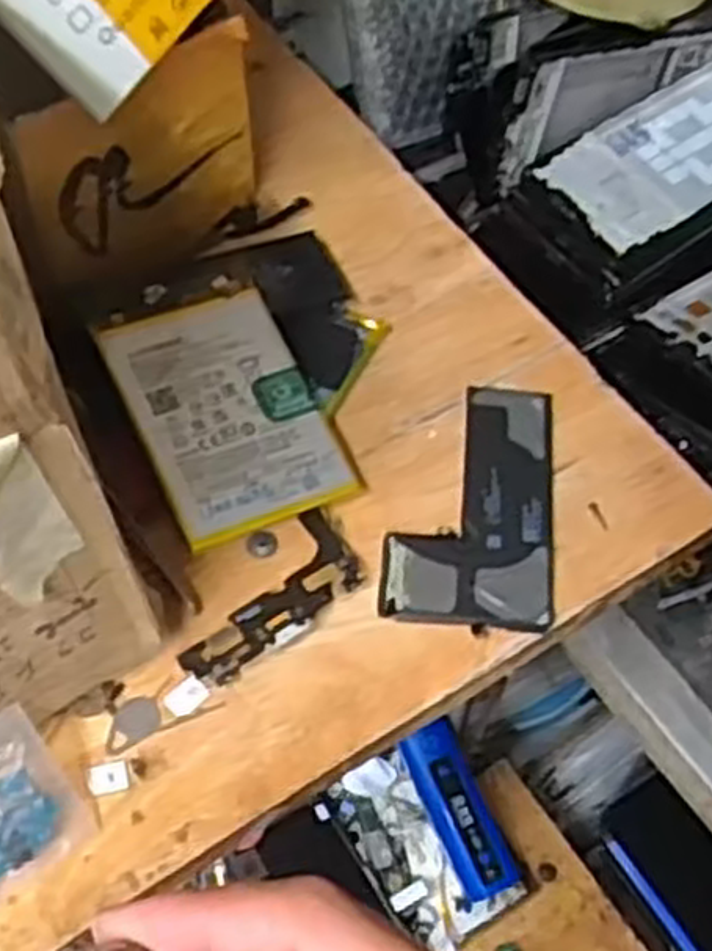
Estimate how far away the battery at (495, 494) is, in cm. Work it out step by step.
Edges: (474, 386), (474, 628)
Physical size ≈ 8.8 cm
Apparent size = 628 - 386 = 242 px
Focal length ≈ 1130 px
Depth = focal length × physical size / apparent size = 1130 × 8.8 / 242 = 41.1 cm
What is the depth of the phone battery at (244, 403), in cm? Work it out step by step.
Edges: (177, 308), (278, 522)
Physical size ≈ 8.6 cm
Apparent size = √((278 - 177)² + (522 - 308)²) = 237 px
Depth = focal length × physical size / apparent size = 1130 × 8.6 / 237 = 41.0 cm
